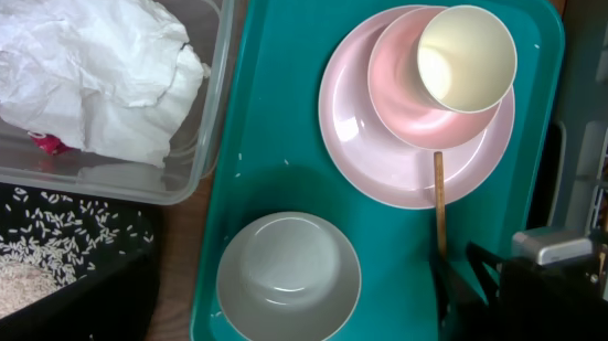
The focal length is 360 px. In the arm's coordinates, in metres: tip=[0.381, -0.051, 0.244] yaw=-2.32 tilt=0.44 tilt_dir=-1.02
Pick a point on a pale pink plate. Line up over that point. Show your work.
Pale pink plate: at (364, 153)
Spot straight below the gripper: (297, 170)
Offset right in the picture ≈ 0.063 m
Offset up in the picture ≈ 0.016 m
Picture right, in the arm's axes = (cos(yaw), sin(yaw)) = (cos(-2.32), sin(-2.32)) = (-0.681, -0.732)
Picture up, in the arm's axes = (-sin(yaw), cos(yaw)) = (0.732, -0.681)
Move = offset right * picture right + offset up * picture up = 0.063 * (-0.681, -0.732) + 0.016 * (0.732, -0.681) = (-0.031, -0.057) m
Target = tip + move = (0.381, -0.051) + (-0.031, -0.057) = (0.350, -0.108) m
Distance to move = sqrt((-0.031)^2 + (-0.057)^2) = 0.065 m
Already lined up (within 0.02 m)? 0.065 >= 0.02, so no
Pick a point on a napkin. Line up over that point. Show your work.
Napkin: at (87, 43)
Spot straight below the gripper: (297, 170)
Offset right in the picture ≈ -0.162 m
Offset up in the picture ≈ 0.104 m
Picture right, in the arm's axes = (cos(yaw), sin(yaw)) = (cos(-2.32), sin(-2.32)) = (-0.681, -0.732)
Picture up, in the arm's axes = (-sin(yaw), cos(yaw)) = (0.732, -0.681)
Move = offset right * picture right + offset up * picture up = -0.162 * (-0.681, -0.732) + 0.104 * (0.732, -0.681) = (0.186, 0.048) m
Target = tip + move = (0.381, -0.051) + (0.186, 0.048) = (0.567, -0.003) m
Distance to move = sqrt(0.186^2 + 0.048^2) = 0.192 m
Already lined up (within 0.02 m)? 0.192 >= 0.02, so no
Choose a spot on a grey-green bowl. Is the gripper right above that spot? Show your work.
Grey-green bowl: at (288, 278)
Spot straight below the gripper: (297, 170)
Offset right in the picture ≈ -0.009 m
Offset up in the picture ≈ -0.104 m
Picture right, in the arm's axes = (cos(yaw), sin(yaw)) = (cos(-2.32), sin(-2.32)) = (-0.681, -0.732)
Picture up, in the arm's axes = (-sin(yaw), cos(yaw)) = (0.732, -0.681)
Move = offset right * picture right + offset up * picture up = -0.009 * (-0.681, -0.732) + (-0.104) * (0.732, -0.681) = (-0.070, 0.077) m
Target = tip + move = (0.381, -0.051) + (-0.070, 0.077) = (0.311, 0.026) m
Distance to move = sqrt((-0.070)^2 + 0.077^2) = 0.104 m
Lined up (within 0.02 m)? 0.104 >= 0.02, so no
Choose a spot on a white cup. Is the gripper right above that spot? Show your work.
White cup: at (468, 43)
Spot straight below the gripper: (297, 170)
Offset right in the picture ≈ 0.136 m
Offset up in the picture ≈ 0.110 m
Picture right, in the arm's axes = (cos(yaw), sin(yaw)) = (cos(-2.32), sin(-2.32)) = (-0.681, -0.732)
Picture up, in the arm's axes = (-sin(yaw), cos(yaw)) = (0.732, -0.681)
Move = offset right * picture right + offset up * picture up = 0.136 * (-0.681, -0.732) + 0.110 * (0.732, -0.681) = (-0.012, -0.174) m
Target = tip + move = (0.381, -0.051) + (-0.012, -0.174) = (0.369, -0.225) m
Distance to move = sqrt((-0.012)^2 + (-0.174)^2) = 0.174 m
Lined up (within 0.02 m)? 0.174 >= 0.02, so no
